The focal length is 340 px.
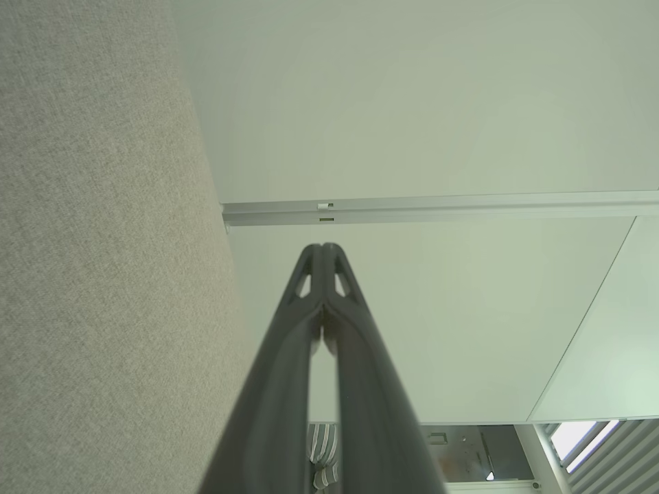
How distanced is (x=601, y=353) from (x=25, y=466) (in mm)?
1306

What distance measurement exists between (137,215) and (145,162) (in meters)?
0.04

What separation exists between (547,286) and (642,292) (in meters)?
0.25

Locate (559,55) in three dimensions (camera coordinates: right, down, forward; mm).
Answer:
(387, -323, 552)

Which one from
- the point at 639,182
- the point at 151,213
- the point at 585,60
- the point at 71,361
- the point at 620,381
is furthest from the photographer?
the point at 620,381

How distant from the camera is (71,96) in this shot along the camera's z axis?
0.552ft

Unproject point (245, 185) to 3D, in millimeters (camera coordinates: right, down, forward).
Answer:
(-188, -139, 739)

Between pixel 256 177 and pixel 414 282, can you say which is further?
pixel 414 282

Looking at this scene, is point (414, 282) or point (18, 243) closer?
point (18, 243)

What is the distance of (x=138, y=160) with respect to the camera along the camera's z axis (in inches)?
9.05

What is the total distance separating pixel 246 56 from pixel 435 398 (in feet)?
3.89

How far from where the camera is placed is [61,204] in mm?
164

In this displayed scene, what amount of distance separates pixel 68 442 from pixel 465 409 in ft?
4.26

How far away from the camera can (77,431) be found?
17.3 cm

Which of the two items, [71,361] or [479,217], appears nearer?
[71,361]

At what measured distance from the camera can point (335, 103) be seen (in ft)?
2.06

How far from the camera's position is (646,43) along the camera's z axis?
53.4 centimetres

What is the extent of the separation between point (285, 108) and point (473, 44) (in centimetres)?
34.6

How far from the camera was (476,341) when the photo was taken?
3.308ft

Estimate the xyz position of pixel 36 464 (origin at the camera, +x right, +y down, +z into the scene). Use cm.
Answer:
(-14.1, 10.6, 14.8)

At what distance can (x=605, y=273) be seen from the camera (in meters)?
0.84

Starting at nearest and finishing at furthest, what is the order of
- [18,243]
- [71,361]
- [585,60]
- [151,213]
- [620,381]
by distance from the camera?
1. [18,243]
2. [71,361]
3. [151,213]
4. [585,60]
5. [620,381]

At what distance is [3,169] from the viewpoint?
0.435 feet
